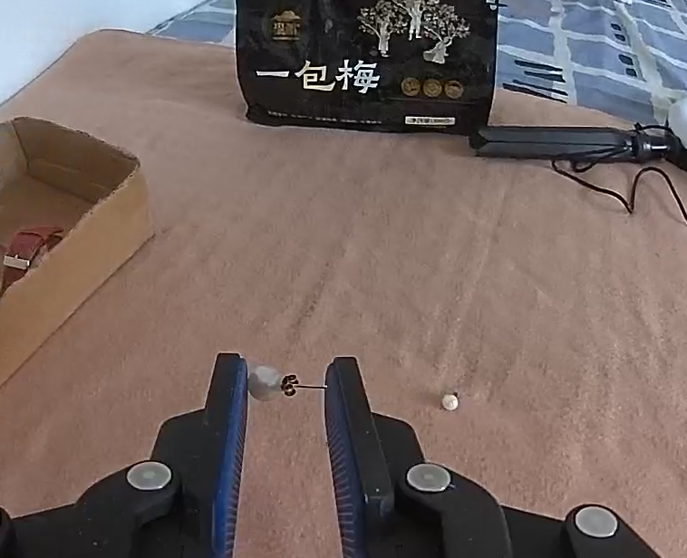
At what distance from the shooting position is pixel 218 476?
8.3 centimetres

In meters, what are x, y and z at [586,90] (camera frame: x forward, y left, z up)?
(0.627, -0.313, 0.227)

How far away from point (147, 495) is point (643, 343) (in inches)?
13.63

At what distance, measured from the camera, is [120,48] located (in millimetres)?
622

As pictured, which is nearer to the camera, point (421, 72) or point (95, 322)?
point (95, 322)

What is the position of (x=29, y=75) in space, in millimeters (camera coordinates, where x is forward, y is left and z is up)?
(579, 387, 249)

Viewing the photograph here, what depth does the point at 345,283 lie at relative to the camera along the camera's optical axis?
369 millimetres

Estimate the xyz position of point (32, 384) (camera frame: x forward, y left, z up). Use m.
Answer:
(0.298, 0.186, -0.069)

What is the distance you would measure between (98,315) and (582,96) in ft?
1.922

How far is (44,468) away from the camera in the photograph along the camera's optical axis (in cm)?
26.1

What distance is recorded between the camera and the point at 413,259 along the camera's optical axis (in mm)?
387

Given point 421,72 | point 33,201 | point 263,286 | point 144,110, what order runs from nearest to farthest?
point 263,286 → point 33,201 → point 421,72 → point 144,110

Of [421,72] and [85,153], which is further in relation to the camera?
[421,72]

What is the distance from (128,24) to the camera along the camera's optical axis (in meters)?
0.713

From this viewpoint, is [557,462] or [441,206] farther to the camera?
[441,206]

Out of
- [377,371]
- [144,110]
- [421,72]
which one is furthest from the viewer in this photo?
[144,110]

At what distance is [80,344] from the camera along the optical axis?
0.321 m

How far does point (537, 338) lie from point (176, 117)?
0.393m

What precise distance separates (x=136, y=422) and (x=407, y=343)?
164mm

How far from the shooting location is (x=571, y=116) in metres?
0.538

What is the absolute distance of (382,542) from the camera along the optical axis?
0.251ft

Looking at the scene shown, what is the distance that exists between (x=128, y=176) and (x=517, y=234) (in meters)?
0.291

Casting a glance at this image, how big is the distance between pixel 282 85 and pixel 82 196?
0.675 ft
